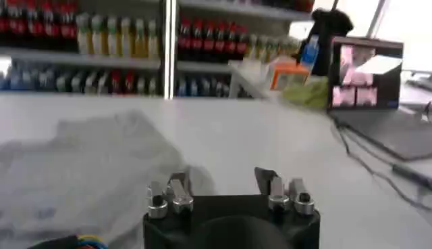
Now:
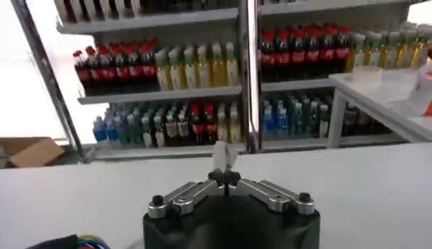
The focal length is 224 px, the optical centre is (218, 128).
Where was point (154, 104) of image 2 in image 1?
[71, 69]
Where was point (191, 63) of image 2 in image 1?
[114, 33]
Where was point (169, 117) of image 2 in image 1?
[88, 83]
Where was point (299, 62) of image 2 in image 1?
[209, 49]
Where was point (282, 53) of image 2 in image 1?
[196, 39]
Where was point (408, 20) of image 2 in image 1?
[289, 34]
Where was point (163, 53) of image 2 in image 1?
[84, 17]
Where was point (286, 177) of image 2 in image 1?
[176, 109]
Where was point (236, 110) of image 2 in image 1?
[154, 83]
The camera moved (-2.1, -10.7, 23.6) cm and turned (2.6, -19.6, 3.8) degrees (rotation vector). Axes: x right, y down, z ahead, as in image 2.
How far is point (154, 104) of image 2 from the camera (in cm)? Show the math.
Match in image 1: (71, 69)
Lens distortion: small
Without the rotation = (71, 69) rotated by (-2.6, 19.6, -3.8) degrees = (162, 93)
Parallax in y = 93 - 104 = -11 px
Pixels from centre = 93 - 128 = -35 px
Depth = (focal length · move down - pixels from centre · move ahead) / parallax = (224 · (-10.7) - (-35) · 23.6) / (-11) = (-2396.8 - (-826)) / (-11) = -1570.8 / (-11) = 142.8 cm
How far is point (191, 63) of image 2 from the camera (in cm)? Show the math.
Match in image 1: (114, 33)
Lens distortion: small
Without the rotation = (114, 33) rotated by (-2.6, 19.6, -3.8) degrees = (193, 57)
Parallax in y = 57 - 63 = -6 px, too small to triangulate
Depth by eye ≈ 113.5 cm
